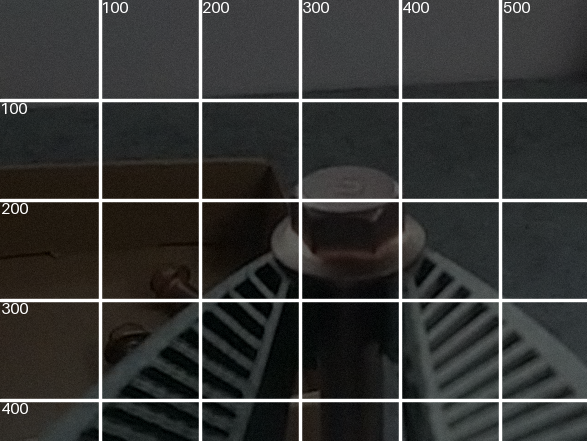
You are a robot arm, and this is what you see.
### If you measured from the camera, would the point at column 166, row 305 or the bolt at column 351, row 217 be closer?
The bolt at column 351, row 217

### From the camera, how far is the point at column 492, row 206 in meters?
0.504 metres

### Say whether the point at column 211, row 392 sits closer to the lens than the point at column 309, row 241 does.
Yep

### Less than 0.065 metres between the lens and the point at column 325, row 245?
Nope

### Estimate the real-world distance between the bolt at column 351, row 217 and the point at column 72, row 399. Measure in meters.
0.264 metres

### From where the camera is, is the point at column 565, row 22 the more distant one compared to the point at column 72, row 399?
Yep

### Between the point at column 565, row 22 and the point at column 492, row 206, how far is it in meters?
0.224 metres

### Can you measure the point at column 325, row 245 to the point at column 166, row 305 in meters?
0.284 metres

